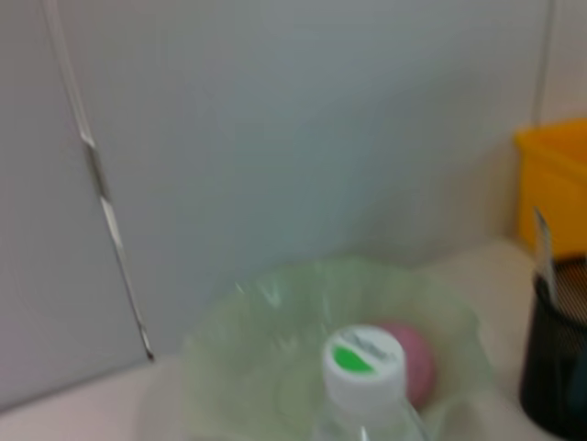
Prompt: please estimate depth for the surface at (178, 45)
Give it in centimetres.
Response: Approximately 37.2 centimetres

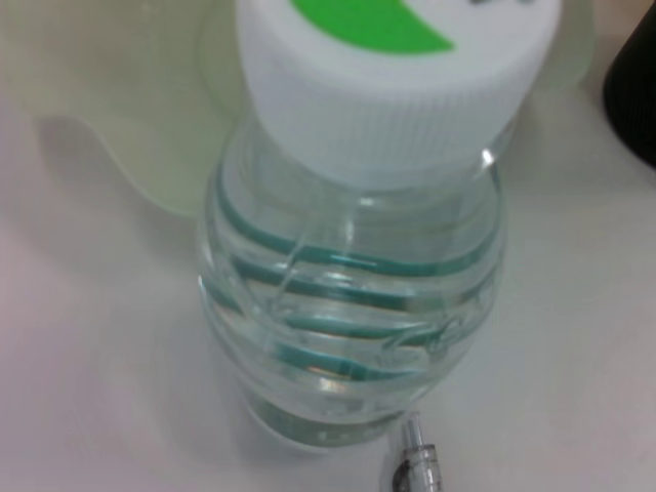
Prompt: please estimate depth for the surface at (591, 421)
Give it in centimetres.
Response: Approximately 22.1 centimetres

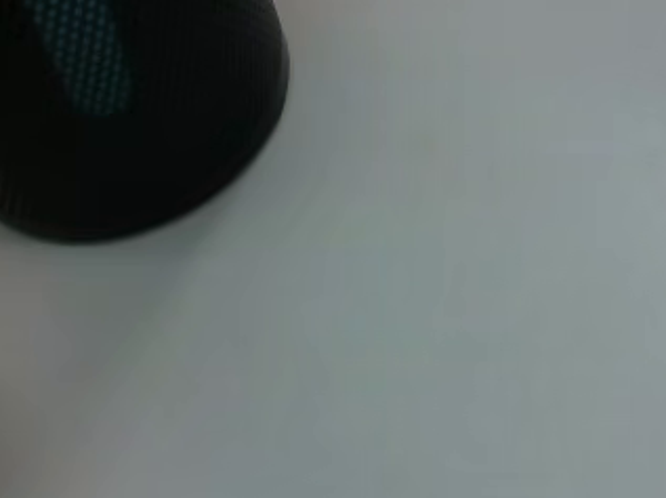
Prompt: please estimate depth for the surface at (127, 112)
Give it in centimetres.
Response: Approximately 24.3 centimetres

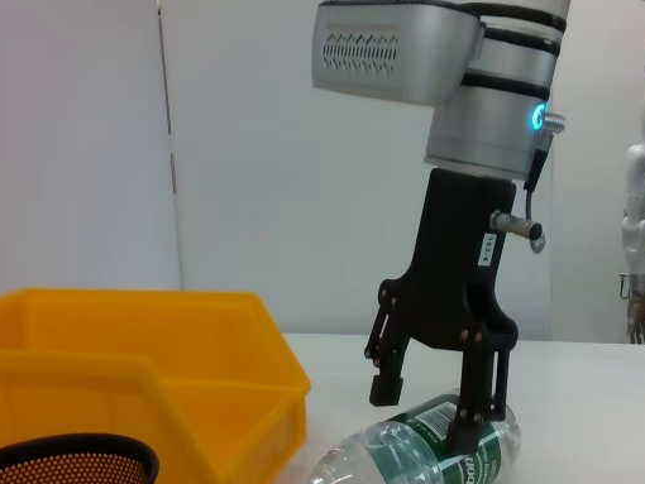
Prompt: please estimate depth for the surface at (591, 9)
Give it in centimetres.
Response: Approximately 216.7 centimetres

